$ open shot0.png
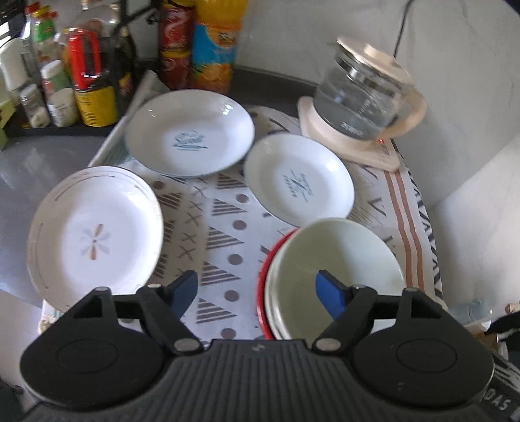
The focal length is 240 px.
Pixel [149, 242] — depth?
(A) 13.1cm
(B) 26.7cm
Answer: B
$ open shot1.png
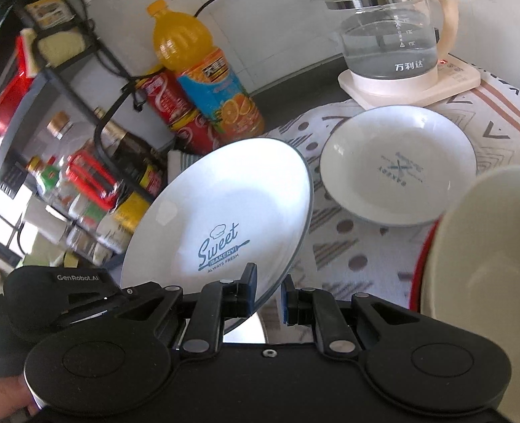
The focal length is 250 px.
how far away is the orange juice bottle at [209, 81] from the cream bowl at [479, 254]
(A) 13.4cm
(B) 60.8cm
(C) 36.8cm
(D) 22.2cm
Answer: C
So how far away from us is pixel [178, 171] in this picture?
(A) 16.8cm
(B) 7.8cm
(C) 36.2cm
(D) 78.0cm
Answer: C
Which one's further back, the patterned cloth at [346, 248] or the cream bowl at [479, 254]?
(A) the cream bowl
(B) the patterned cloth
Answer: B
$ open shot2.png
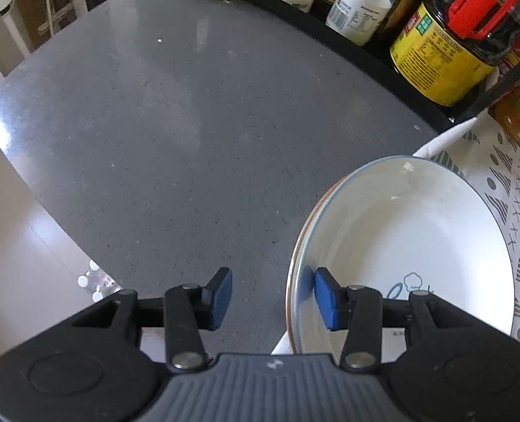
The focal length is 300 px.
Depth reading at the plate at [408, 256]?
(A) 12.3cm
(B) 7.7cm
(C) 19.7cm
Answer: C
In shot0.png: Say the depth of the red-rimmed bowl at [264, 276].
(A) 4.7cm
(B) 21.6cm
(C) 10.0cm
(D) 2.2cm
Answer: B
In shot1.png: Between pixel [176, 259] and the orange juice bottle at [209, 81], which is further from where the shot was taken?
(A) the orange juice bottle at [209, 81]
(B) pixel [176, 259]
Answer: A
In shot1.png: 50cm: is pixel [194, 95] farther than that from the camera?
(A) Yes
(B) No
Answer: B
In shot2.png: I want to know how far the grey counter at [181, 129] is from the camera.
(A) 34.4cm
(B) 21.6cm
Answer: B
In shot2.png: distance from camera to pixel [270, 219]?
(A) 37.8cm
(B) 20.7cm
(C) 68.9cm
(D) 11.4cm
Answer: B
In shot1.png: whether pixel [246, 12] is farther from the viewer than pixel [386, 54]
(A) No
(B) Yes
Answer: B
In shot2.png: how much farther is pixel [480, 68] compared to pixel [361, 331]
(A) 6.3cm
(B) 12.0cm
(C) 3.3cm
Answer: B
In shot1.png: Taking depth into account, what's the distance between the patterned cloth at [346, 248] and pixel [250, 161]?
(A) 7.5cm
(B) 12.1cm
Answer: B
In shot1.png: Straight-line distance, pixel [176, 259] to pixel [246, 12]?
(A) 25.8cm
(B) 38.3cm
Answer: B
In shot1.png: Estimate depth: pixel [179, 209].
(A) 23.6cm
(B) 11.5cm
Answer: A
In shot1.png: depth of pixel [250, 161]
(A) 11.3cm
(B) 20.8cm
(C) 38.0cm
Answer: B
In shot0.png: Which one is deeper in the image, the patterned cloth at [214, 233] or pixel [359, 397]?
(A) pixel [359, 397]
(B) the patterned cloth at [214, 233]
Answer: B
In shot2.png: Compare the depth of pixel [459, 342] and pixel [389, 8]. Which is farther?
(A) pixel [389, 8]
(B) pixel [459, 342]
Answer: A
